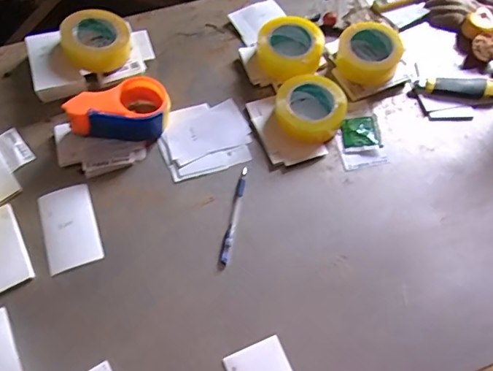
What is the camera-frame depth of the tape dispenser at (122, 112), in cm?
72.3
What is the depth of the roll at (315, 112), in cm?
75.0
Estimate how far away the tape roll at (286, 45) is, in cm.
79.3
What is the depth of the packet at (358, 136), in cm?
75.5
